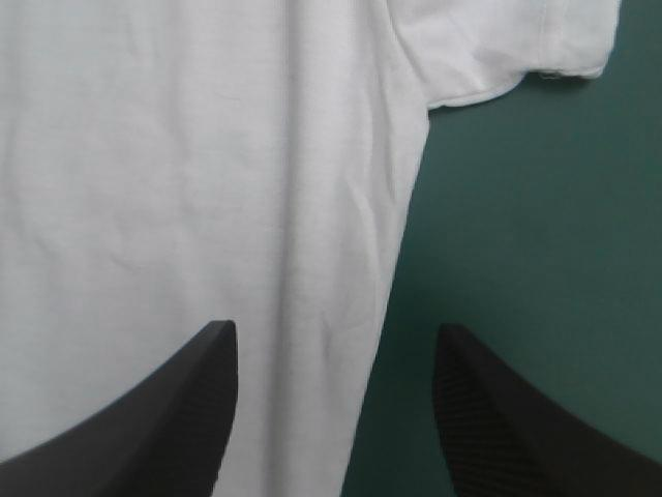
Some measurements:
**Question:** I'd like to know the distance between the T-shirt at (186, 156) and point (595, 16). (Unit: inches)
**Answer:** 6.2 inches.

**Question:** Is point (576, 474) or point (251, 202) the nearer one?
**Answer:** Point (576, 474).

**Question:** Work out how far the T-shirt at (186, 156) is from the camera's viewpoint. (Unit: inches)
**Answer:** 7.5 inches.

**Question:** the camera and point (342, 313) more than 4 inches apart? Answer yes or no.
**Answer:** Yes.

